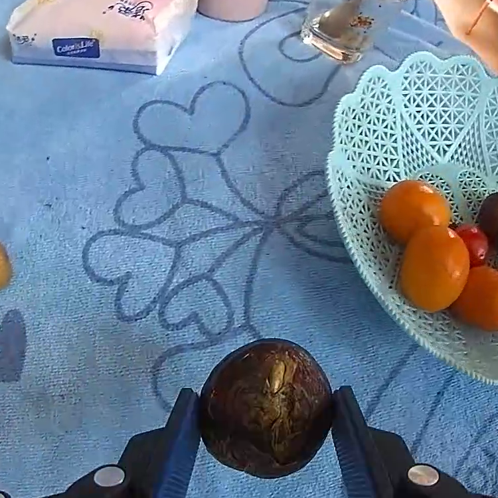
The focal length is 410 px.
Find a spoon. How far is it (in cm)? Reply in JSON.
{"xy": [347, 12], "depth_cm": 24.1}
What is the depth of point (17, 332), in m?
0.18
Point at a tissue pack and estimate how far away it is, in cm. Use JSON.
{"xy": [104, 22], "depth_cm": 20.4}
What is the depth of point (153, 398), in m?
0.18
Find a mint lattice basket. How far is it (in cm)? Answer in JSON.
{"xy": [443, 102], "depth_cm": 23.7}
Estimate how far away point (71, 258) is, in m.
0.19
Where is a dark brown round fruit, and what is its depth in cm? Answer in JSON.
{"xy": [267, 408], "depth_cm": 10.4}
